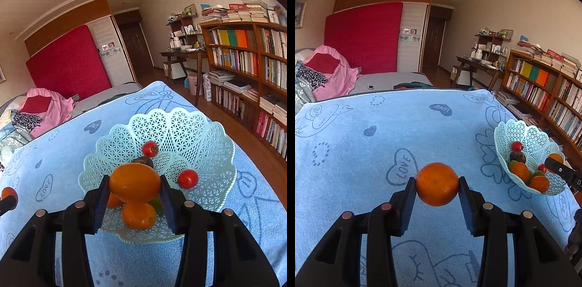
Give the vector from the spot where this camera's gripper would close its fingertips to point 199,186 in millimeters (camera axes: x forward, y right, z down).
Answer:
(37, 85, 19)

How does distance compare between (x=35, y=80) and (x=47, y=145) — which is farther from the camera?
(x=35, y=80)

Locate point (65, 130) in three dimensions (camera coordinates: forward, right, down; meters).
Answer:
(0.456, -0.296, -0.052)

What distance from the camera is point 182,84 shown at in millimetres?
2508

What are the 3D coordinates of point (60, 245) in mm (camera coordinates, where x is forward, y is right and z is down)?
(146, -135, 172)

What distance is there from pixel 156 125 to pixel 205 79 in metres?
1.741

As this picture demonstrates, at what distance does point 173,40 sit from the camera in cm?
176.7

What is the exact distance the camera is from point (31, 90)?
1.567m

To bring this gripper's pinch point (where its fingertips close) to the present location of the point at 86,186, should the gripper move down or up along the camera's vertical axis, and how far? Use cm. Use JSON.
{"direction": "down", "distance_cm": 2.3}

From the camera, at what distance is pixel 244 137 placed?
107.6cm

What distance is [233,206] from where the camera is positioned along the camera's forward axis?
13.8 cm

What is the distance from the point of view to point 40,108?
4.463 feet

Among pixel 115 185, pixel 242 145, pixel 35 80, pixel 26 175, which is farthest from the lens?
pixel 35 80

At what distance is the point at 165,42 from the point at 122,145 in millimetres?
3664

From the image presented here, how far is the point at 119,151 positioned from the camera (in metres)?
0.244

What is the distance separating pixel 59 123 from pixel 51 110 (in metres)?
0.252

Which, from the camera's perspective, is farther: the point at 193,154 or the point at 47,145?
the point at 47,145

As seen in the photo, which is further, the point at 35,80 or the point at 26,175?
the point at 35,80

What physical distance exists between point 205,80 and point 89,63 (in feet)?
7.702

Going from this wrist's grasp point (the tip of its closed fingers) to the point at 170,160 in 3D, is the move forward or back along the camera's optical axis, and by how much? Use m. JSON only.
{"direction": "forward", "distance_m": 0.095}

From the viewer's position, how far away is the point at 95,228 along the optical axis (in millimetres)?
62

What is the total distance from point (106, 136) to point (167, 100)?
0.766ft

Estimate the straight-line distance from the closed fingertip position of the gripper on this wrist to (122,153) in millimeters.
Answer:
121

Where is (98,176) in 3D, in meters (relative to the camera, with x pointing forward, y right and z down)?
(0.197, -0.068, 0.051)

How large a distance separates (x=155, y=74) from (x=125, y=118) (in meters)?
3.903

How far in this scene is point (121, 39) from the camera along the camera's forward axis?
2.554 m

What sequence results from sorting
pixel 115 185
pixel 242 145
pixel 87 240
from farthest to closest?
1. pixel 242 145
2. pixel 87 240
3. pixel 115 185
